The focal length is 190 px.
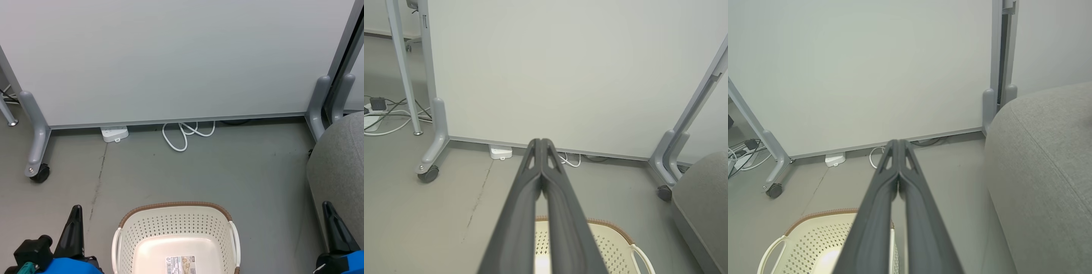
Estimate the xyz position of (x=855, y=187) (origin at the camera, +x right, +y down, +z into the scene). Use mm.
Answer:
(-223, 206, 749)

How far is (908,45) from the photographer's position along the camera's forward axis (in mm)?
600

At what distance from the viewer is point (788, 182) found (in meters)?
0.852

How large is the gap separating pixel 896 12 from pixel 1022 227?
2.012ft

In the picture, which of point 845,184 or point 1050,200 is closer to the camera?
point 1050,200

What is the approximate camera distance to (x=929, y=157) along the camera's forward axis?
2.677 ft

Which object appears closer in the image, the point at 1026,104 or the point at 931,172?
the point at 1026,104

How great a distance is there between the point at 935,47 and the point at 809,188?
766 mm

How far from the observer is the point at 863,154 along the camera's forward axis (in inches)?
35.93

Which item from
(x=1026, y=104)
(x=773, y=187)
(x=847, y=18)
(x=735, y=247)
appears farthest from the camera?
(x=773, y=187)

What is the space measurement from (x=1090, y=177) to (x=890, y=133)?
0.658m

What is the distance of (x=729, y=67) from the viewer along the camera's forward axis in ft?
2.069

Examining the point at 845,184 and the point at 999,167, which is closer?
the point at 999,167

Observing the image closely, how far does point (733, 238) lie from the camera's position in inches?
25.54

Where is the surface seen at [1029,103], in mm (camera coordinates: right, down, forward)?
(236, -66, 375)

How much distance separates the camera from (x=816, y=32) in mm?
573

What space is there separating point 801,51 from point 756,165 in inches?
32.23

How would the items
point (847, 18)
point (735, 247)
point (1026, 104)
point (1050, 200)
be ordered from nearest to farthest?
point (1050, 200)
point (1026, 104)
point (847, 18)
point (735, 247)

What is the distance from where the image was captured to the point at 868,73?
0.652m

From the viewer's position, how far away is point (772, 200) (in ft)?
2.537

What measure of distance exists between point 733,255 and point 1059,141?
38.94 inches

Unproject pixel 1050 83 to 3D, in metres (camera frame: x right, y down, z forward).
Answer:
(0.501, -0.192, 0.673)

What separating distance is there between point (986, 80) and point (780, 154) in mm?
961
